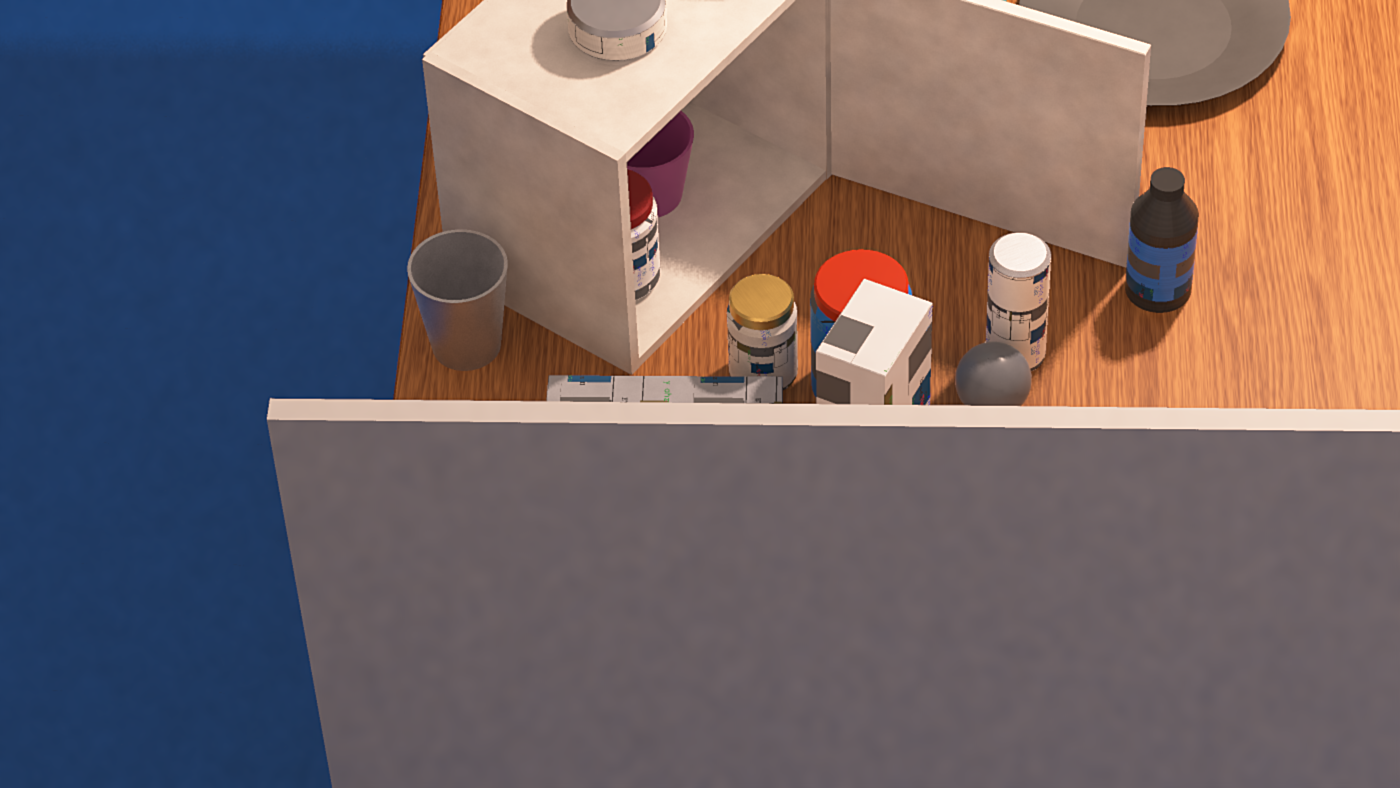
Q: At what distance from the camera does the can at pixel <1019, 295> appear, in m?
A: 3.30
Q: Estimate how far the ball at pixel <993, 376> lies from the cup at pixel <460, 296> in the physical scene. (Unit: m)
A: 0.49
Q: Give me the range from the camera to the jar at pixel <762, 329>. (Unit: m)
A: 3.30
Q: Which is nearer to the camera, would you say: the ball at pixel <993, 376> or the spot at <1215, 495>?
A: spot at <1215, 495>
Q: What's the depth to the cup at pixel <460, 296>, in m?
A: 3.42
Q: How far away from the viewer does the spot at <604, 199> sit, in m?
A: 3.24
